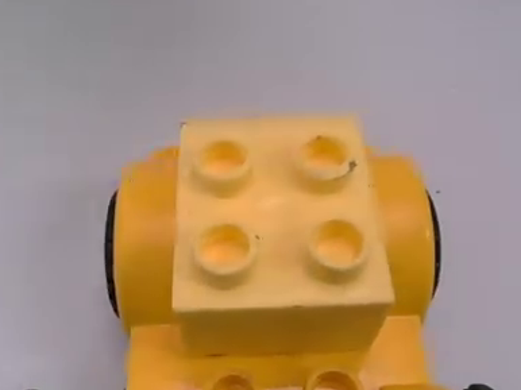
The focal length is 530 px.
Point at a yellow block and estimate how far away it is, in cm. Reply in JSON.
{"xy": [281, 255], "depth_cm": 7.9}
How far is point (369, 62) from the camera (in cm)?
16.0
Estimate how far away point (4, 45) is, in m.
0.16
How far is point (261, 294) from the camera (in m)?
0.08
